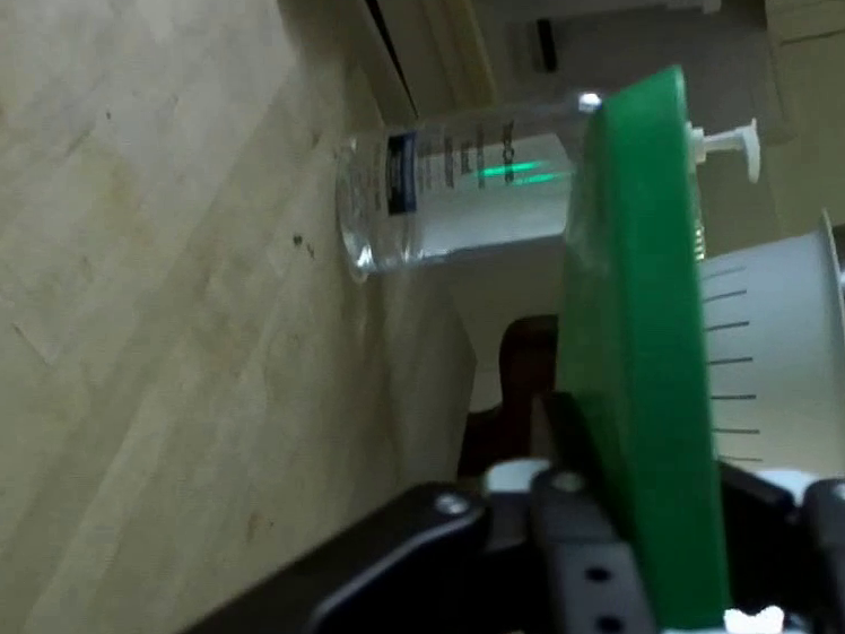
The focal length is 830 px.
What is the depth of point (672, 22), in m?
1.19
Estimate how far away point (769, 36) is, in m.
1.14
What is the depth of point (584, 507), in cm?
12.0
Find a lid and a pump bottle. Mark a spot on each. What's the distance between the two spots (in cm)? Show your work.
Lid: pixel (659, 287), depth: about 11.3 cm
Pump bottle: pixel (467, 189), depth: about 52.2 cm
Difference across the image: about 9.6 cm
Depth difference = 52.2 - 11.3 = 40.9 cm
Total distance = sqrt(difference across the image^2 + depth difference^2) = sqrt(9.6^2 + 40.9^2) = 42.0 cm
